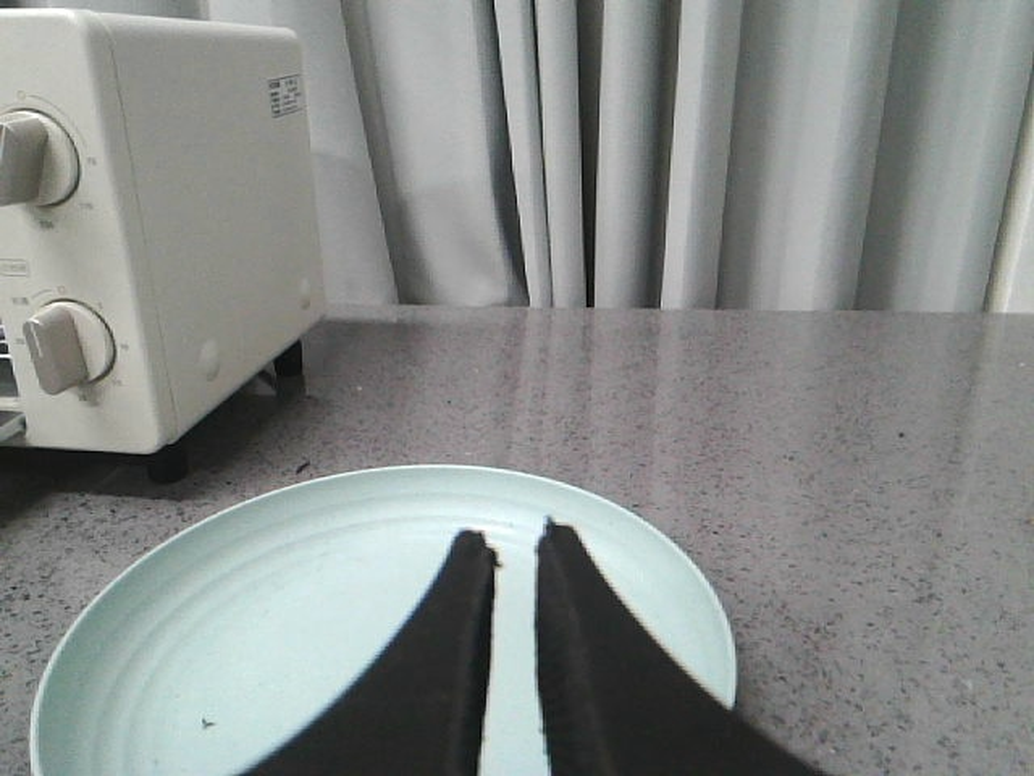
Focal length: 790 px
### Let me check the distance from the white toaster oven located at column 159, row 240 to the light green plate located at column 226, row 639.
about 6.6 inches

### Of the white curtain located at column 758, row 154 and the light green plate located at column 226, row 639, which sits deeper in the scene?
the white curtain

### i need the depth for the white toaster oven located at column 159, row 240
about 13.1 inches

